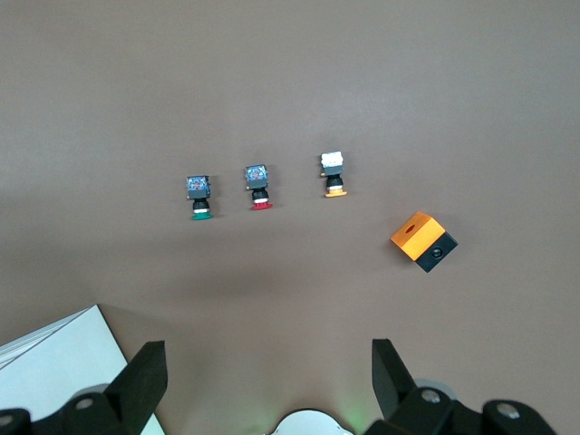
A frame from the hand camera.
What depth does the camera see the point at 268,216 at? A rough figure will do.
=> The point at 268,216 sits 26 inches from the camera.
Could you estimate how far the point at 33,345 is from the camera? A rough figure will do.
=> The point at 33,345 lies at roughly 21 inches from the camera.
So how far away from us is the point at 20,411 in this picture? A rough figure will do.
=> Measured from the camera, the point at 20,411 is 4 inches away.
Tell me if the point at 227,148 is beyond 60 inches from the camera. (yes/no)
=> No.
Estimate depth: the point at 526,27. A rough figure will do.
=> Looking through the camera, the point at 526,27 is about 23 inches away.
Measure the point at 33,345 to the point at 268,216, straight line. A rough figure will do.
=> The point at 268,216 lies at a distance from the point at 33,345 of about 17 inches.
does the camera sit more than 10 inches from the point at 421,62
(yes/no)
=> Yes.
